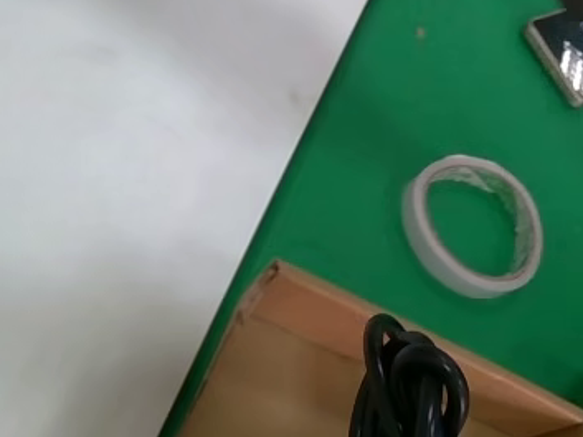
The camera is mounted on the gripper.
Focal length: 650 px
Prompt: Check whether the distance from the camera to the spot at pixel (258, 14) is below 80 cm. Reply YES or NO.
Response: YES

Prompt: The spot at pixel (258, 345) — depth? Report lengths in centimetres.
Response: 31.2 cm

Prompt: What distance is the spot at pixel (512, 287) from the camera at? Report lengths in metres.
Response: 0.366 m

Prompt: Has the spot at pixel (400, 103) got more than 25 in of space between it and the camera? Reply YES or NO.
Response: NO

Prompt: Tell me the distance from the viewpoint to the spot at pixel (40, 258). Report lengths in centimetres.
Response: 29.7 cm

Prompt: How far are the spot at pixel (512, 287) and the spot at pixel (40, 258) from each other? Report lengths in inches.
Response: 9.8 in

